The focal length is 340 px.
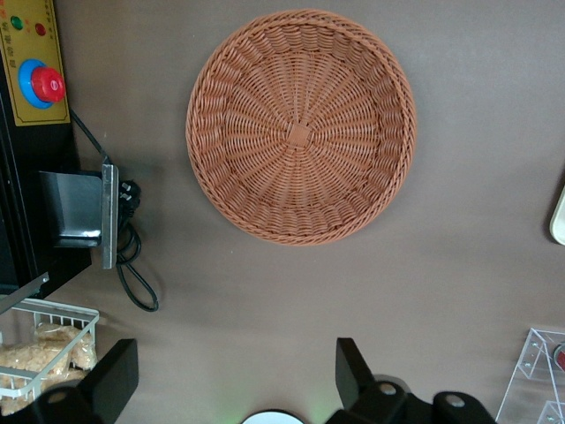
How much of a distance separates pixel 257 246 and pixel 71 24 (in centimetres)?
40.6

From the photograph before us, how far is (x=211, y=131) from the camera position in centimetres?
46.9

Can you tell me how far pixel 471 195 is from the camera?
1.630ft

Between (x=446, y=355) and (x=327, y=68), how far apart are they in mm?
504

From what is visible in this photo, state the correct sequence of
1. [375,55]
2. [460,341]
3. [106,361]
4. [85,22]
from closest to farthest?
1. [106,361]
2. [375,55]
3. [85,22]
4. [460,341]

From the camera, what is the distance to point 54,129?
0.469 metres

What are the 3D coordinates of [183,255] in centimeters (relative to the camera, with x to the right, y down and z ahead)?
(-16.8, 6.5, 56.4)

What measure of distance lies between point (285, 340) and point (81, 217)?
380mm

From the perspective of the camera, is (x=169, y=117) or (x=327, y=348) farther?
(x=327, y=348)

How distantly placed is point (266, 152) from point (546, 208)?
1.358 feet

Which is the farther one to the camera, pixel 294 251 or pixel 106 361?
pixel 294 251

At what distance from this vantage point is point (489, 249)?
52.0 centimetres

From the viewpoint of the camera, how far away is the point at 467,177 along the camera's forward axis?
0.489 meters

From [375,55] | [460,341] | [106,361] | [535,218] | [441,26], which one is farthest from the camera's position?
[460,341]

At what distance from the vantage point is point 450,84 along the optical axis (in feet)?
1.487

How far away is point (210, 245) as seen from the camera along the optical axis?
0.554 m

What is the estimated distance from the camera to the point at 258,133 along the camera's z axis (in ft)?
1.572

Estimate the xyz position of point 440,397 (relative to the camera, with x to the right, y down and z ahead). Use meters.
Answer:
(0.046, 0.054, 0.101)

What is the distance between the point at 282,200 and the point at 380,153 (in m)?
0.154

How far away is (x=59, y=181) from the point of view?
46.2cm

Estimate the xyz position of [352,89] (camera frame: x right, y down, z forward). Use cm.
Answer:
(8.9, -16.7, 44.9)

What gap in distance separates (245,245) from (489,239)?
37.4cm

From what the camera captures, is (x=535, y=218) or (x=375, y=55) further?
(x=535, y=218)
